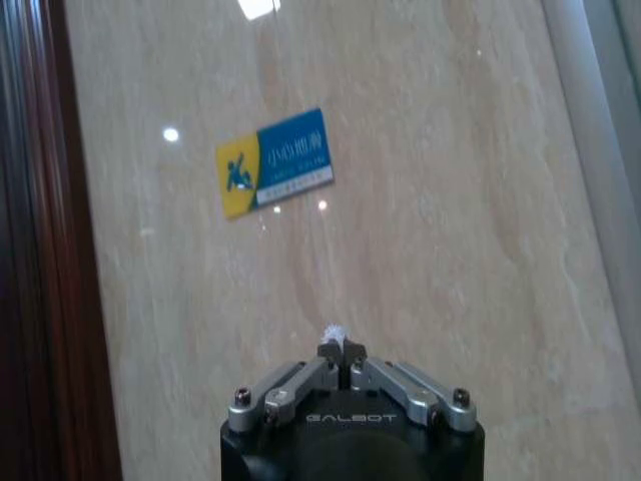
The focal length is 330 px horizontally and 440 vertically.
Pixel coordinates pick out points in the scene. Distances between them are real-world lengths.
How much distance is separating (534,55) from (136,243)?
444 mm

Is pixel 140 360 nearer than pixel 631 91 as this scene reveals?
No

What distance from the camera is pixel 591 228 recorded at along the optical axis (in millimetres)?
296

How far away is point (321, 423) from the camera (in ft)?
0.410

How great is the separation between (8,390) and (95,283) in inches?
4.86

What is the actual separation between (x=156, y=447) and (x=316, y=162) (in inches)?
11.28

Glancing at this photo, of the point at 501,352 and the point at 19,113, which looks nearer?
the point at 501,352

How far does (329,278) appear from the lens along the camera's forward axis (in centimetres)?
32.8

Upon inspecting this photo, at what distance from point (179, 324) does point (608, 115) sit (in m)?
0.434

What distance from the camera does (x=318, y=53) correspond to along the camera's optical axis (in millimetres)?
343

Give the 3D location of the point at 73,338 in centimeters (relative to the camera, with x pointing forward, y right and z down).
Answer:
(34.5, -27.2, 7.3)

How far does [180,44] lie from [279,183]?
6.85 inches

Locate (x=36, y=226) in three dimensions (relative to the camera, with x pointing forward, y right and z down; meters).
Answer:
(0.359, -0.324, -0.018)

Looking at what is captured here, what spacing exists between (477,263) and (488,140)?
0.301 feet

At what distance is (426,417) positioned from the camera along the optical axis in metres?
0.121

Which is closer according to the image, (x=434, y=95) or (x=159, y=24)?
(x=434, y=95)

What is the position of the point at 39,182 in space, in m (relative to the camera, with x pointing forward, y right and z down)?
(0.360, -0.322, -0.056)

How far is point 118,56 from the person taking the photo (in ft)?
1.232

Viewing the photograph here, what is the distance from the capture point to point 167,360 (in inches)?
13.65

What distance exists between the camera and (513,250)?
30.5cm

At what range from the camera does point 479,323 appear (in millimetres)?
305
